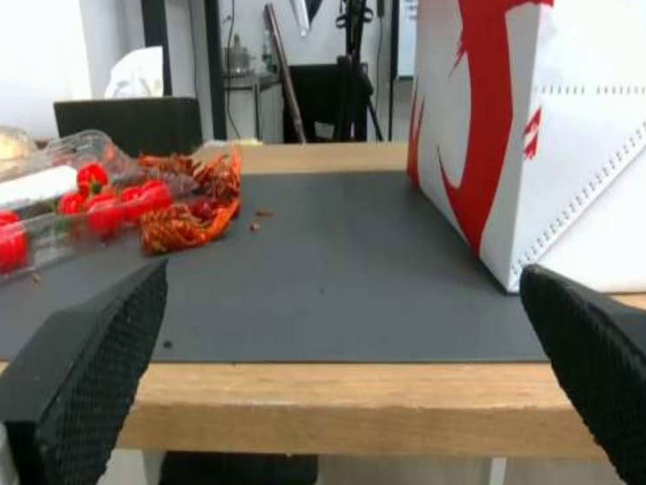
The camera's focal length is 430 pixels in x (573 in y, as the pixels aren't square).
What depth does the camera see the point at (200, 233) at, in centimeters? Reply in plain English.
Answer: From the viewpoint of this photo, the point at (200, 233) is 37.0cm away.
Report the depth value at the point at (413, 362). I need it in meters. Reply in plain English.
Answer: Measured from the camera, the point at (413, 362) is 0.219m away.
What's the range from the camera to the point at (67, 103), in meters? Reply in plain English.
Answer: In camera coordinates, the point at (67, 103) has a depth of 0.712m.
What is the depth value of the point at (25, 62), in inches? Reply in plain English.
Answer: The range from the camera to the point at (25, 62) is 30.3in.
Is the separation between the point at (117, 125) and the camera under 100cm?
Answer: Yes.
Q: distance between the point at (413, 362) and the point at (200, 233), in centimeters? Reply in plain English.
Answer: The segment joining the point at (413, 362) and the point at (200, 233) has a length of 22.2cm.
